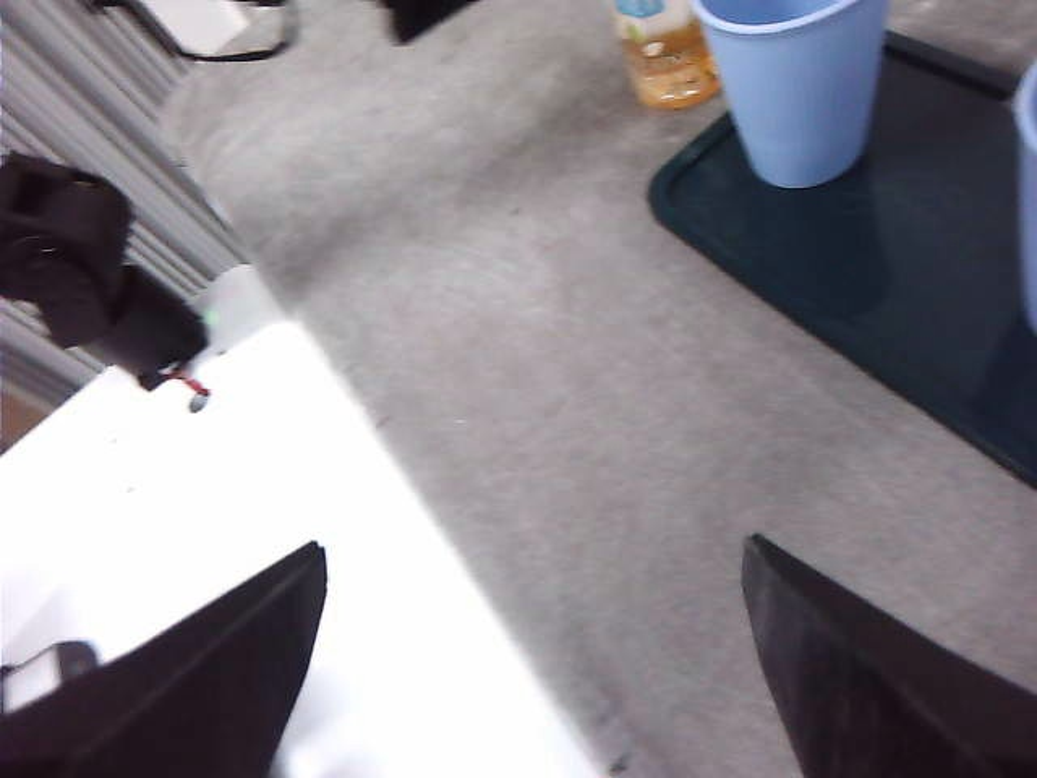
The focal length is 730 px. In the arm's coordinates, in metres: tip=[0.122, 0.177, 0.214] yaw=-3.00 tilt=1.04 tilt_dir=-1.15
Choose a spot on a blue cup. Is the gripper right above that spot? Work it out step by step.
Blue cup: at (798, 60)
Spot straight below the gripper: (748, 748)
Gap right in the picture ≈ 0.076 m
Gap up in the picture ≈ 0.238 m
Picture right, in the arm's axes = (cos(yaw), sin(yaw)) = (cos(-3.00), sin(-3.00)) = (-0.990, -0.141)
Picture up, in the arm's axes = (-sin(yaw), cos(yaw)) = (0.141, -0.990)
Move = gap right · picture right + gap up · picture up = 0.076 · (-0.990, -0.141) + 0.238 · (0.141, -0.990) = (-0.042, -0.246) m
Goal = tip + move = (0.122, 0.177) + (-0.042, -0.246) = (0.080, -0.069) m
Length of the move = √((-0.042)² + (-0.246)²) = 0.250 m
Lined up (within 0.02 m)? 0.250 ≥ 0.02, so no
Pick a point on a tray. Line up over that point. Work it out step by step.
Tray: at (891, 260)
Spot straight below the gripper: (748, 748)
Gap right in the picture ≈ 0.099 m
Gap up in the picture ≈ 0.196 m
Picture right, in the arm's axes = (cos(yaw), sin(yaw)) = (cos(-3.00), sin(-3.00)) = (-0.990, -0.141)
Picture up, in the arm's axes = (-sin(yaw), cos(yaw)) = (0.141, -0.990)
Move = gap right · picture right + gap up · picture up = 0.099 · (-0.990, -0.141) + 0.196 · (0.141, -0.990) = (-0.070, -0.208) m
Goal = tip + move = (0.122, 0.177) + (-0.070, -0.208) = (0.052, -0.031) m
Length of the move = √((-0.070)² + (-0.208)²) = 0.219 m
Lined up before moving (within 0.02 m)? 0.219 ≥ 0.02, so no
